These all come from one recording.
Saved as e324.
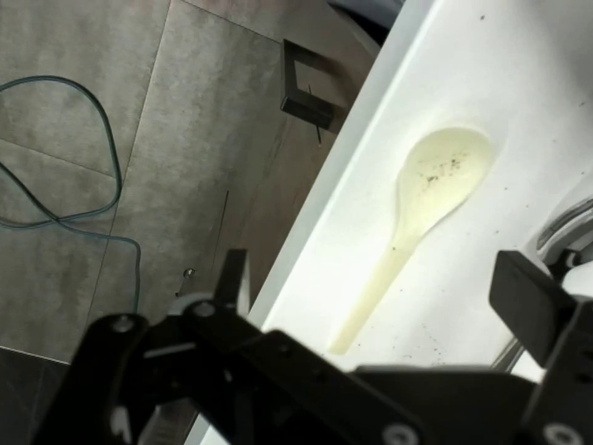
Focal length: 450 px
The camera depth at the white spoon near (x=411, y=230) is 222 mm.
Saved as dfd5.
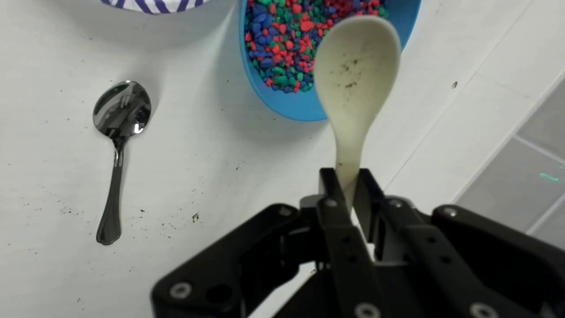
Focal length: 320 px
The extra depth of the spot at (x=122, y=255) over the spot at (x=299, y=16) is 89 mm.
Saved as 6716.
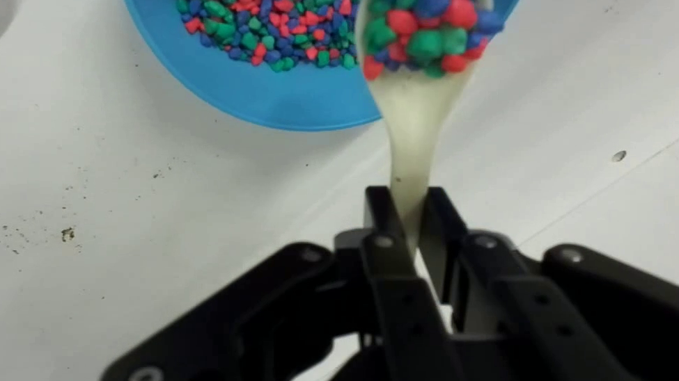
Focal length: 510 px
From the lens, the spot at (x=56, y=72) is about 264 mm away.
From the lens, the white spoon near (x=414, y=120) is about 151 mm away.
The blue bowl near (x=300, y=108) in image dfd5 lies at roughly 297 mm from the camera.
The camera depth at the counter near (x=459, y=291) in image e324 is 243 mm.
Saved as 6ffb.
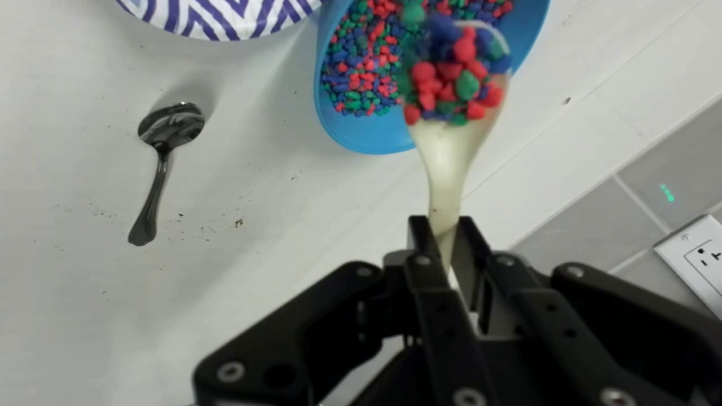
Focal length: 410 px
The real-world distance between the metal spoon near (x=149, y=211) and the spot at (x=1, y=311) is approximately 180 mm.
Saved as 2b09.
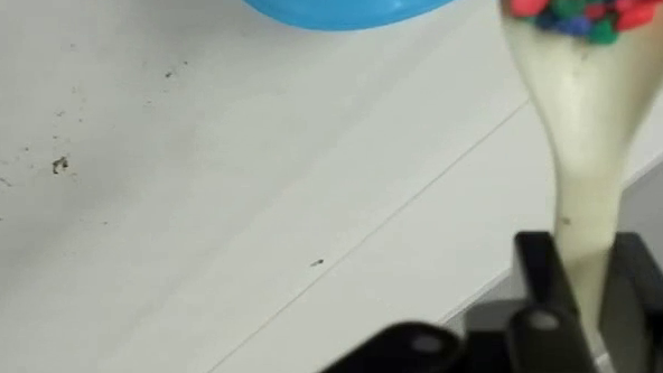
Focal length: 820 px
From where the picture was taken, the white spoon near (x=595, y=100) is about 145 mm away.
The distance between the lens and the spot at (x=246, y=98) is 477 mm.
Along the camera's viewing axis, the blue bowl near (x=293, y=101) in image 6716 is 255 mm out.
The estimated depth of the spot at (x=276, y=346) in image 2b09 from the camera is 819 mm.
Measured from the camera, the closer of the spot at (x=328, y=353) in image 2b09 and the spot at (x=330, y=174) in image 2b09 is the spot at (x=330, y=174) in image 2b09.
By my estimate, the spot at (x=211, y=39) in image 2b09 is 420 mm from the camera.
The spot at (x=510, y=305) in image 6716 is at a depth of 99 mm.
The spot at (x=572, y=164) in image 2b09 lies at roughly 149 mm from the camera.
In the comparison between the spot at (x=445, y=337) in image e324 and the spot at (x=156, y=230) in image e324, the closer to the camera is the spot at (x=445, y=337) in image e324.
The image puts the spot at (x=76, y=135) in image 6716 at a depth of 294 mm.
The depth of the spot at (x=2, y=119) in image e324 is 1042 mm.
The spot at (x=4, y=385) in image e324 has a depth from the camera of 1511 mm.
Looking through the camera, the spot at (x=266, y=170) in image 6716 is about 354 mm away.
